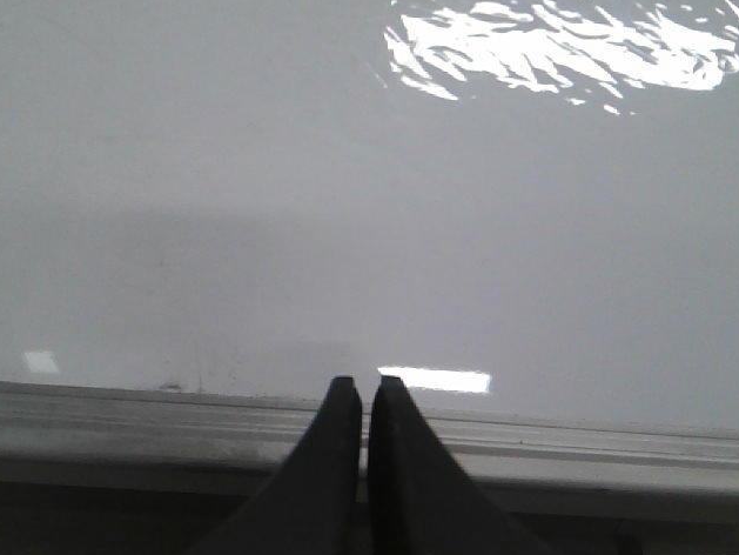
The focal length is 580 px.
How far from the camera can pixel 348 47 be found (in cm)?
18.3

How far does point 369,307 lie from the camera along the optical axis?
0.180 metres

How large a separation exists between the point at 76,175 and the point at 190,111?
1.57 inches

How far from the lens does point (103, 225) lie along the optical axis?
0.179 m

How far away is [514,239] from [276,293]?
0.250 ft

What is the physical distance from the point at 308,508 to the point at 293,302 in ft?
0.367

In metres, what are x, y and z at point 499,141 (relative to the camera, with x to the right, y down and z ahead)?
(0.041, -0.043, 0.183)

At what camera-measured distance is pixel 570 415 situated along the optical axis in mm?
181

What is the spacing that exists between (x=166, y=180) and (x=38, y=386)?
2.78 inches

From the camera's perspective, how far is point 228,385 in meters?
0.177

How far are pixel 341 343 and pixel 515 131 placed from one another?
0.087m

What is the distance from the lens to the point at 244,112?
18.2 centimetres

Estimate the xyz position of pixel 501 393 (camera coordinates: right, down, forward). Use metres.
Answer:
(0.040, 0.036, 0.180)

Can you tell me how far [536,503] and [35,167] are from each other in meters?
0.184

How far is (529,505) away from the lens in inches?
7.05

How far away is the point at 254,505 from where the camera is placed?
7.2 cm

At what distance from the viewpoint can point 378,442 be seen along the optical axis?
0.317 ft

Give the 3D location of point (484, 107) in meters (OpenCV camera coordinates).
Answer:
(0.037, -0.054, 0.183)
